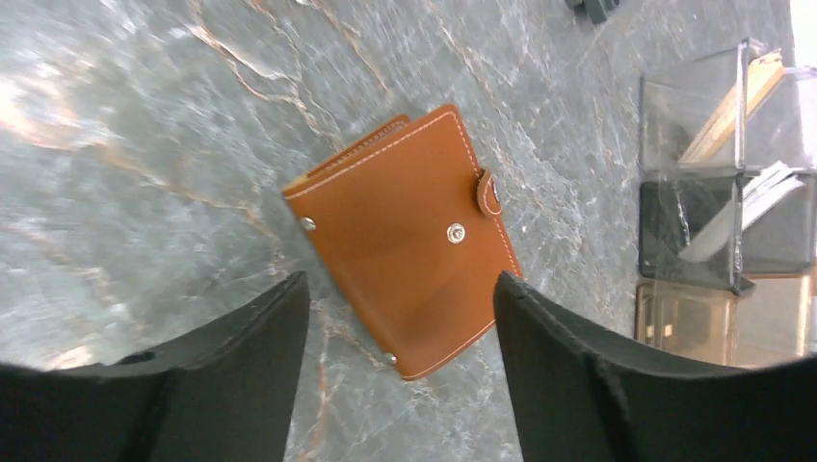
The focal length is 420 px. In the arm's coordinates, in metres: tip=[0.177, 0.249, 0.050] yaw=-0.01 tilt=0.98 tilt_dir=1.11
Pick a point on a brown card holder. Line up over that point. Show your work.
Brown card holder: pixel (395, 206)
Where the gripper would land: (366, 270)
Gap right in the image ≈ 0.010 m
Gap up in the image ≈ 0.027 m
Image right, in the arm's axes = (cos(yaw), sin(yaw)) = (cos(-0.01), sin(-0.01)) = (1.000, -0.010)
Image up, in the arm's axes = (-sin(yaw), cos(yaw)) = (0.010, 1.000)
Move = gap right × image right + gap up × image up = 0.010 × (1.000, -0.010) + 0.027 × (0.010, 1.000) = (0.010, 0.027) m
New position = tip + move = (0.177, 0.249) + (0.010, 0.027) = (0.187, 0.276) m
Distance to move = √(0.010² + 0.027²) = 0.029 m
Lined up before moving (within 0.02 m)? 0.029 ≥ 0.02, so no
